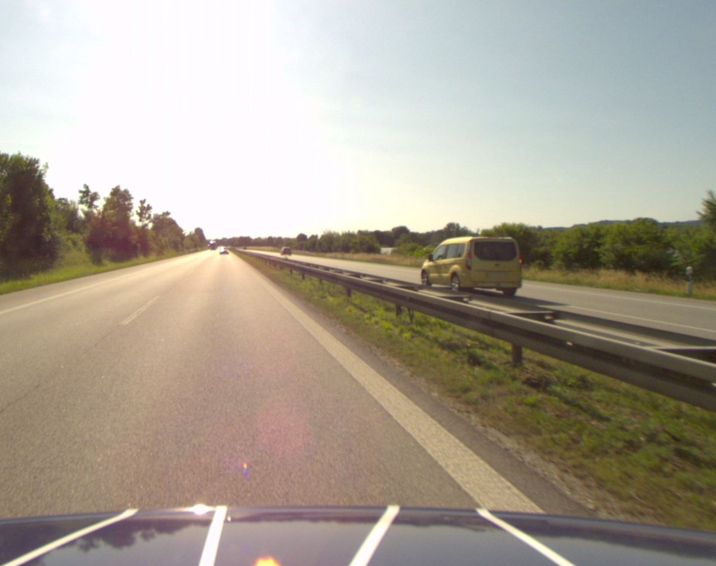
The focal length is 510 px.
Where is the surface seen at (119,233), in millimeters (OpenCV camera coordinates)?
(-26713, -5370, 51764)

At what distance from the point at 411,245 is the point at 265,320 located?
218 feet

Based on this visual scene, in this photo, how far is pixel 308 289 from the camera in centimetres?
1738

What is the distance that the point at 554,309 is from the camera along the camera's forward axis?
49.7 ft

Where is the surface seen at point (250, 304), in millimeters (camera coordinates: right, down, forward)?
(-3101, 594, 13901)

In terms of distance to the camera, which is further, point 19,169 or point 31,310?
point 19,169

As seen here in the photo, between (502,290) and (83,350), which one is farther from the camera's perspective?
(502,290)

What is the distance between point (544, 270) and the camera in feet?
44.4

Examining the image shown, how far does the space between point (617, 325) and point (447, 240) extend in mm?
48019

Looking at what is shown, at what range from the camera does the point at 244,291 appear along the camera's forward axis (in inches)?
684

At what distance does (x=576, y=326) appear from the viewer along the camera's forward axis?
12.0m

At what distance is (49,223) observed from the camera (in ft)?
95.0

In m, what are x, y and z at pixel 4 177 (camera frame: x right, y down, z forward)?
(-19.79, -5.85, 24.18)

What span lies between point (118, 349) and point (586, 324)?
9.54 metres

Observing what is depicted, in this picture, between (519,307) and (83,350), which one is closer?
(83,350)

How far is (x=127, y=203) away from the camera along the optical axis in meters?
56.4

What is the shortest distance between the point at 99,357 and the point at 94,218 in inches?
1785

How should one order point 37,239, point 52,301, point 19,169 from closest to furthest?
1. point 52,301
2. point 19,169
3. point 37,239

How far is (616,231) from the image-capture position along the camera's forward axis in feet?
134

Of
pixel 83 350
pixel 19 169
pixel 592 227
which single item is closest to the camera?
pixel 83 350

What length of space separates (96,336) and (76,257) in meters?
32.7

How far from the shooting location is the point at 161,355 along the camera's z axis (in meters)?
7.44

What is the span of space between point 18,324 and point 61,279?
17539 millimetres
